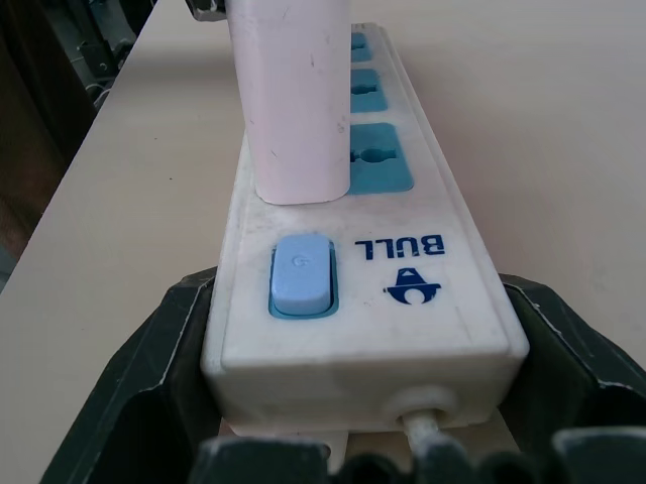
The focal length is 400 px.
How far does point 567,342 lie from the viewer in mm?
63

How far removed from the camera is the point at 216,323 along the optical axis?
0.071 meters

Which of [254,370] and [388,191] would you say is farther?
[388,191]

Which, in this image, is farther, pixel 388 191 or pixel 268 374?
pixel 388 191

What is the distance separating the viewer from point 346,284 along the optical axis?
0.075 metres

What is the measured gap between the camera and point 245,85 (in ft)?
0.257

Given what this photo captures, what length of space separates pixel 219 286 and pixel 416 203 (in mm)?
46

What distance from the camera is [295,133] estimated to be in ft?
0.270

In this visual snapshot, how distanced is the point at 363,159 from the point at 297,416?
0.216 ft

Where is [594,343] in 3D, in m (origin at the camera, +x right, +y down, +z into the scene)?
(0.044, 0.016, 0.063)

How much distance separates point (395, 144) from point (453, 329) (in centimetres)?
5.7

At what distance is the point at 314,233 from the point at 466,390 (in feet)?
0.136

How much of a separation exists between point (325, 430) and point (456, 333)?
0.030 meters

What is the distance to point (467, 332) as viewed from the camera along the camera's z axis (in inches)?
2.65

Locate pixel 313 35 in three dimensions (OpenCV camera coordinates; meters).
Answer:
(-0.001, -0.037, 0.070)

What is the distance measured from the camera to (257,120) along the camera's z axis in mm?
81

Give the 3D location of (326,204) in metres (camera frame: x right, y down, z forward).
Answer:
(0.002, -0.008, 0.090)

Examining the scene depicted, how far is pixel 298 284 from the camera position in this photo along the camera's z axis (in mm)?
72

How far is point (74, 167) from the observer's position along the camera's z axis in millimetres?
193

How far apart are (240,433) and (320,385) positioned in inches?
0.78
